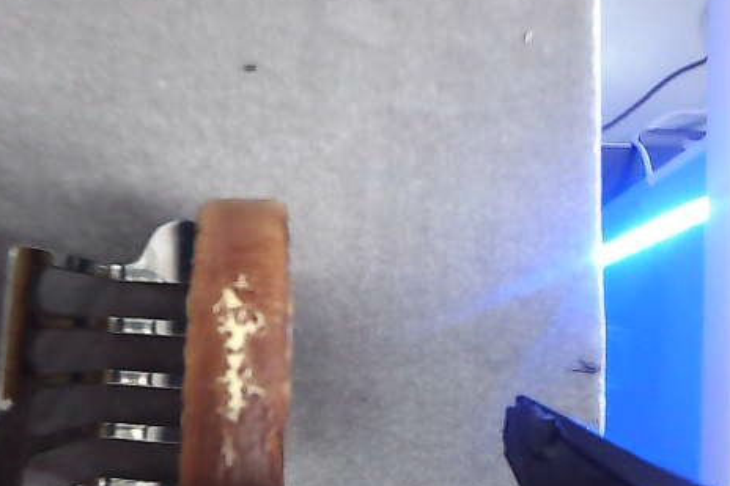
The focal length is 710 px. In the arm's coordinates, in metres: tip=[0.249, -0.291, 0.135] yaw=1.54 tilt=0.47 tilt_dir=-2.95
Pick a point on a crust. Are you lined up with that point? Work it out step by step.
Crust: pixel (235, 422)
Where the gripper would land: (269, 423)
Error right in the picture: about -0.004 m
Error up in the picture: about 0.002 m
Picture right, in the arm's axes = (cos(yaw), sin(yaw)) = (cos(1.54), sin(1.54)) = (0.031, 1.000)
Picture up, in the arm's axes = (-sin(yaw), cos(yaw)) = (-1.000, 0.031)
Move = error right * picture right + error up * picture up = -0.004 * (0.031, 1.000) + 0.002 * (-1.000, 0.031) = (-0.002, -0.004) m
New position = tip + move = (0.249, -0.291) + (-0.002, -0.004) = (0.247, -0.295) m
Distance to move = sqrt((-0.002)^2 + (-0.004)^2) = 0.004 m
Lined up (within 0.02 m)? 0.004 < 0.02, so yes
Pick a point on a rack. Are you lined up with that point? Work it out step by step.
Rack: pixel (93, 375)
Where the gripper would land: (269, 423)
Error right in the picture: about -0.078 m
Error up in the picture: about 0.006 m
Picture right, in the arm's axes = (cos(yaw), sin(yaw)) = (cos(1.54), sin(1.54)) = (0.031, 1.000)
Picture up, in the arm's axes = (-sin(yaw), cos(yaw)) = (-1.000, 0.031)
Move = error right * picture right + error up * picture up = -0.078 * (0.031, 1.000) + 0.006 * (-1.000, 0.031) = (-0.008, -0.078) m
New position = tip + move = (0.249, -0.291) + (-0.008, -0.078) = (0.241, -0.369) m
Distance to move = sqrt((-0.008)^2 + (-0.078)^2) = 0.078 m
Lined up (within 0.02 m)? 0.078 >= 0.02, so no
